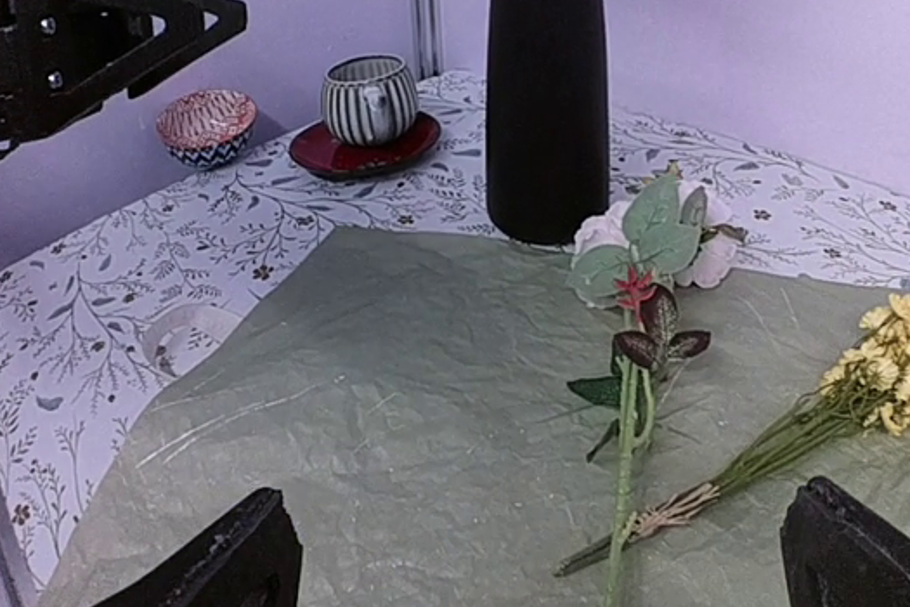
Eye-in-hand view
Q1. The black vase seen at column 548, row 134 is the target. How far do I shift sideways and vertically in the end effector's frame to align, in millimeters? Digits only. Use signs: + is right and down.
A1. (+11, +30)

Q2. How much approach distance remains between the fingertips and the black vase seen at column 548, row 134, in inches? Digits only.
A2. 12.9

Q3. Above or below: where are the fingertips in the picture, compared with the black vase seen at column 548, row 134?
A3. below

